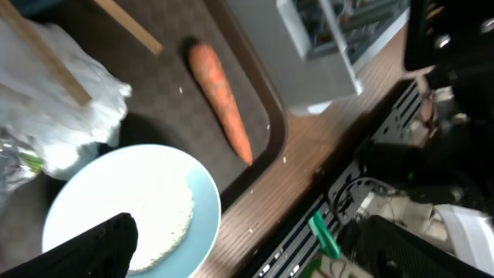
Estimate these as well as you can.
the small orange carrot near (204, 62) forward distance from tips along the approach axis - 6 inches
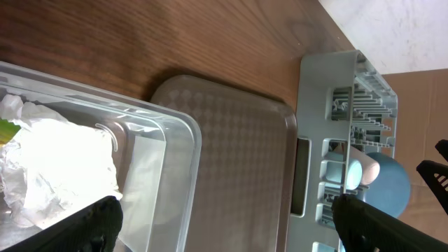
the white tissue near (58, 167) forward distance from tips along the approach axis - 2 inches
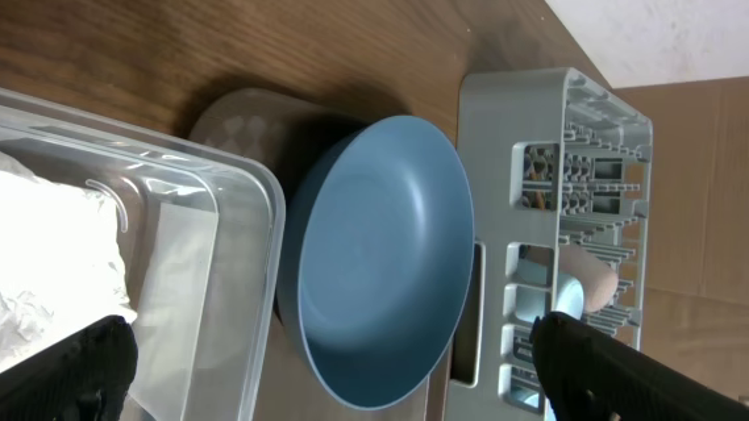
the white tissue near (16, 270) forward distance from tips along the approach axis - 2 inches
